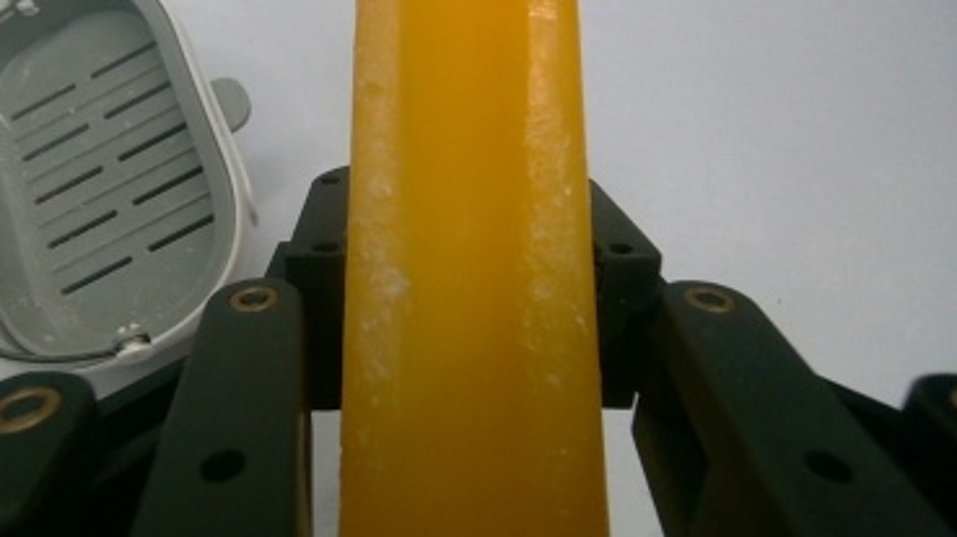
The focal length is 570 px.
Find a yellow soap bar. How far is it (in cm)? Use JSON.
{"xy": [470, 460], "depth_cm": 6.8}
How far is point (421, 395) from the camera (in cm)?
6.9
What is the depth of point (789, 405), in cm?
5.9
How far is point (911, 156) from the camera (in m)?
0.257
